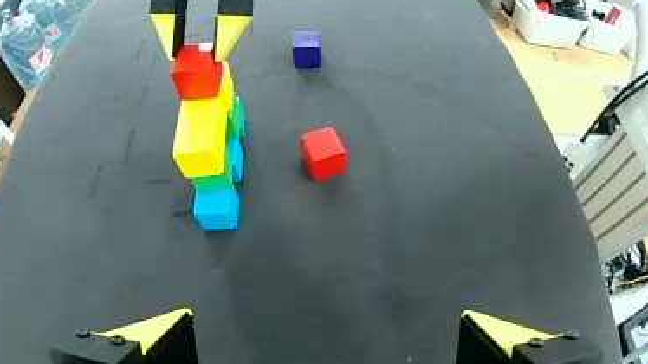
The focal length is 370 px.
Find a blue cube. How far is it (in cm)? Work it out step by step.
Location: (213, 205)
Endpoints: (193, 212), (238, 208)
Apparent size = √((238 - 193)² + (212 - 208)²) = 45 px
Physical size ≈ 3.7 cm
Depth = focal length × physical size / apparent size = 370 × 3.7 / 45 = 30.4 cm
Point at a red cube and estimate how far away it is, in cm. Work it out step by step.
Location: (321, 148)
Endpoints: (316, 130), (331, 176)
Apparent size = √((331 - 316)² + (176 - 130)²) = 48 px
Physical size ≈ 4.2 cm
Depth = focal length × physical size / apparent size = 370 × 4.2 / 48 = 32.4 cm
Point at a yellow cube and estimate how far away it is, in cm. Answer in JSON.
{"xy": [201, 118], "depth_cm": 24.8}
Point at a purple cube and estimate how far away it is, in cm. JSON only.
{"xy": [305, 40], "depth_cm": 38.5}
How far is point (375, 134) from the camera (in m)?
0.352
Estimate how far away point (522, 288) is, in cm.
26.6
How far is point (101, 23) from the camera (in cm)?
49.6
